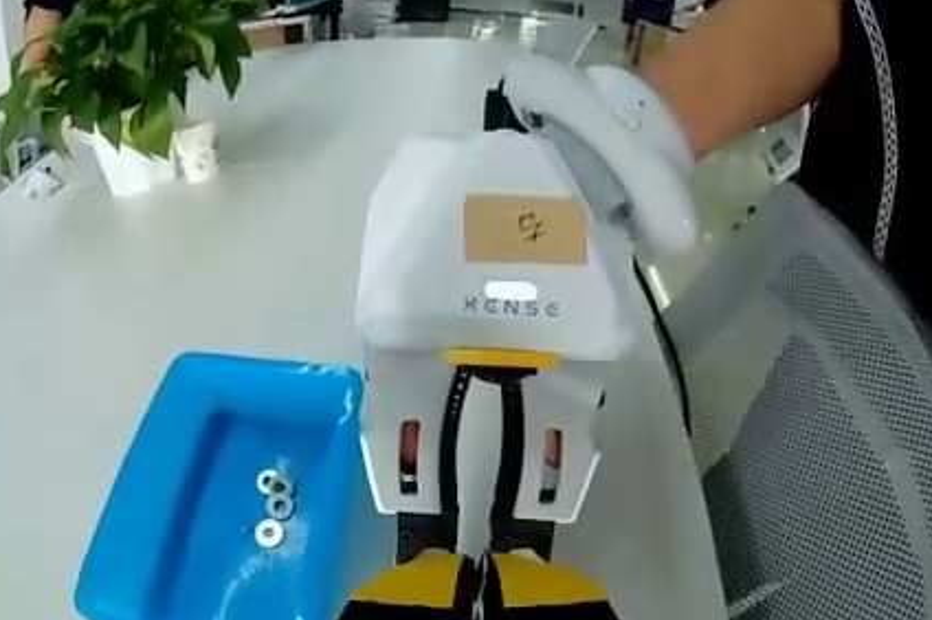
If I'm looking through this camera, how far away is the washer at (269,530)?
The distance from the camera to the washer at (269,530) is 22.0 centimetres.
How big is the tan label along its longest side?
Based on the photo, the length of the tan label is estimated at 2.6 centimetres.
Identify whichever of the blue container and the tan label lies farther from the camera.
In terms of distance to the camera, between the blue container and the tan label the larger belongs to the blue container.
